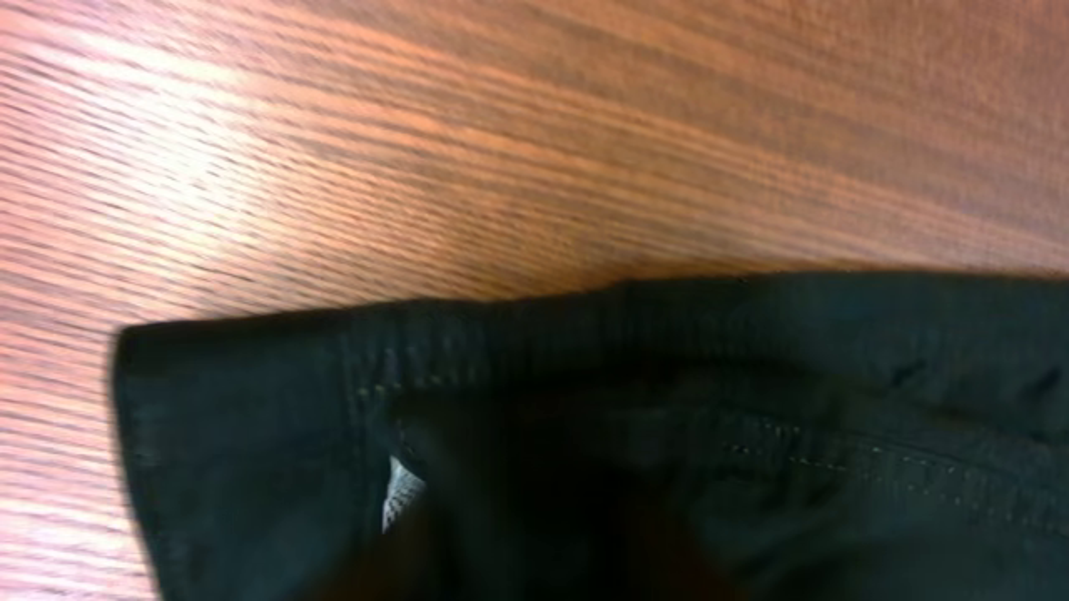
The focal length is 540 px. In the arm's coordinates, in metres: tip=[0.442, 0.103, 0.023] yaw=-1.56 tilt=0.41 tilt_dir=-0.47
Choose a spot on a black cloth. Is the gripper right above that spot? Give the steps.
Black cloth: at (832, 406)
Where the gripper would land: (509, 442)
Offset right in the picture ≈ 0.087 m
Offset up in the picture ≈ 0.002 m
Picture right, in the arm's axes = (cos(yaw), sin(yaw)) = (cos(-1.56), sin(-1.56)) = (0.011, -1.000)
Picture up, in the arm's axes = (-sin(yaw), cos(yaw)) = (1.000, 0.011)
Move = offset right * picture right + offset up * picture up = 0.087 * (0.011, -1.000) + 0.002 * (1.000, 0.011) = (0.003, -0.087) m
Goal = tip + move = (0.442, 0.103) + (0.003, -0.087) = (0.445, 0.016) m
Distance to move = sqrt(0.003^2 + (-0.087)^2) = 0.087 m
Lined up (within 0.02 m)? 0.087 >= 0.02, so no
